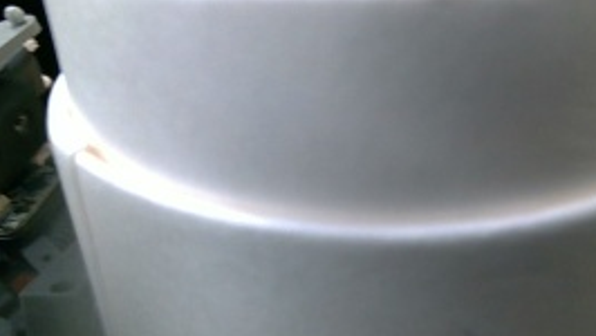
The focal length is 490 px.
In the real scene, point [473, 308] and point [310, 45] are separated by 1.2 inches, point to point.
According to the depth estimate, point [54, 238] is 7.3 inches from the camera.
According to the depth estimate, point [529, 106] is 1.6 inches from the camera.
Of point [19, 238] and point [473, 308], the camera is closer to point [473, 308].
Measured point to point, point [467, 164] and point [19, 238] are 7.2 inches apart.
